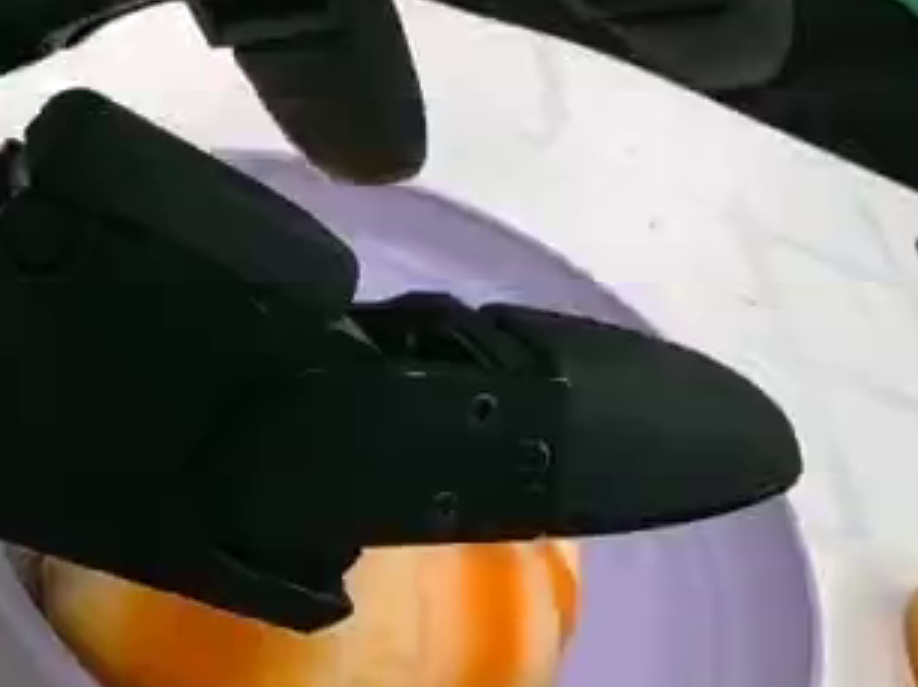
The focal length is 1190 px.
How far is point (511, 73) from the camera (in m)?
0.520
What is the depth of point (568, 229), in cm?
42.8
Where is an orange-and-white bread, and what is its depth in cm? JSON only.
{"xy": [442, 664], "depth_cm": 19.8}
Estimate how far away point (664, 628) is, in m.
0.279
